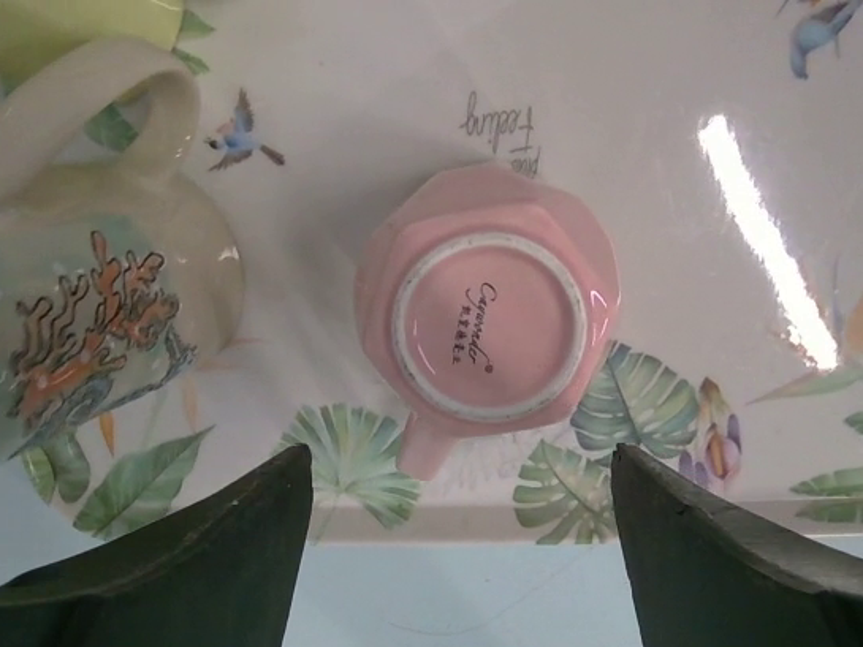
Q1. In the camera view, which side of the patterned cream mug near <100, 269>, right or left, faces toward the gripper?
A. right
B. left
A1. A

Q2. To get the patterned cream mug near <100, 269> more centred, should the arm rotate the camera a bit left?
A. yes
B. no
A2. A

